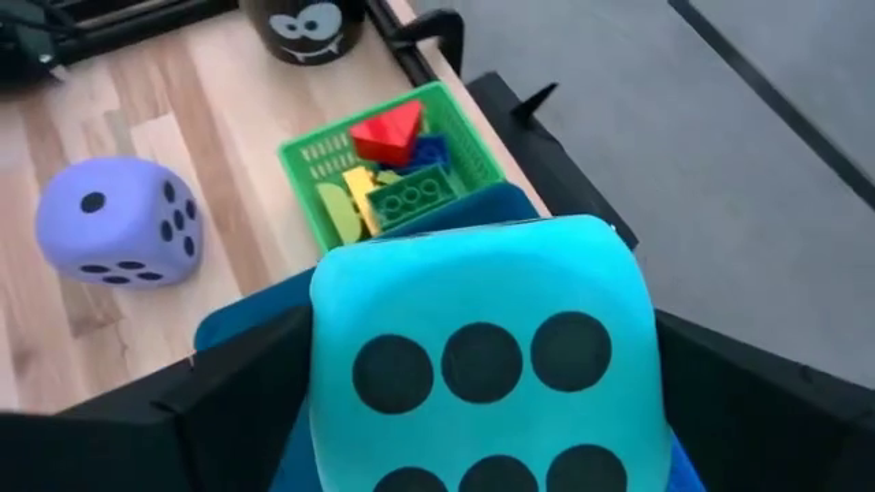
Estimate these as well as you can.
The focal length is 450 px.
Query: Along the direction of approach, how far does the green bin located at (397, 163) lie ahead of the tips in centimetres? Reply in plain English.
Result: Approximately 28.4 cm.
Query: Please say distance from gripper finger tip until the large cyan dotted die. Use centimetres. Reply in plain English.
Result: It measures 1.8 cm.
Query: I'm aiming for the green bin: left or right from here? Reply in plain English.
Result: Pretty sure it's left.
